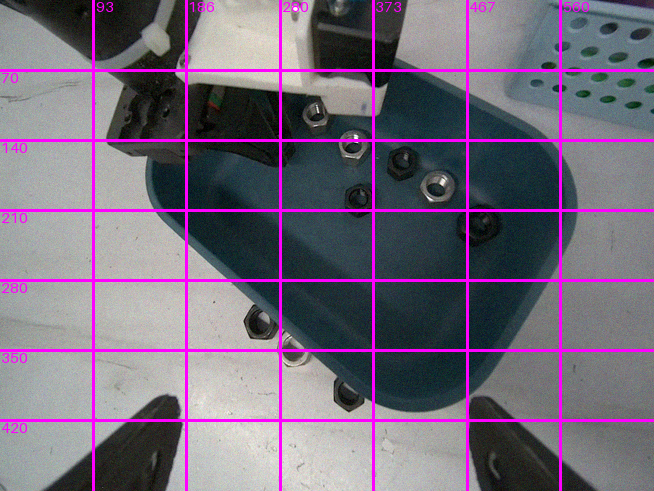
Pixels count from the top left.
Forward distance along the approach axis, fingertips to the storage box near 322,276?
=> 5.3 inches ahead.
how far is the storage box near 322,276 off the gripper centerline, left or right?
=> About 0.1 inches to the left.
